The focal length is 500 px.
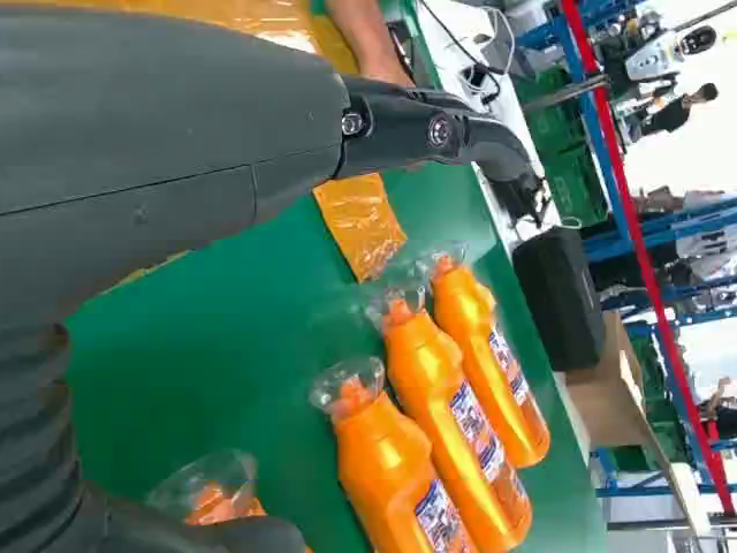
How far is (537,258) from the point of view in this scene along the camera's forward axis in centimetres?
87.7

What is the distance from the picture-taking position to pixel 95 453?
0.28 m

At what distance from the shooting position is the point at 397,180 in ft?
2.06

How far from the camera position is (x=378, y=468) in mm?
379

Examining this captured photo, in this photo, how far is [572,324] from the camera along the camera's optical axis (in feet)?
2.84

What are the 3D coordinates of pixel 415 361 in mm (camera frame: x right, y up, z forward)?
(45, -81, 469)

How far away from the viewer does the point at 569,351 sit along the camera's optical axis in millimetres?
875

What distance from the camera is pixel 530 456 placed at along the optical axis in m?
0.58

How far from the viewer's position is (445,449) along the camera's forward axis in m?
0.46

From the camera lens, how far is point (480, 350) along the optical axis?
56.7 centimetres
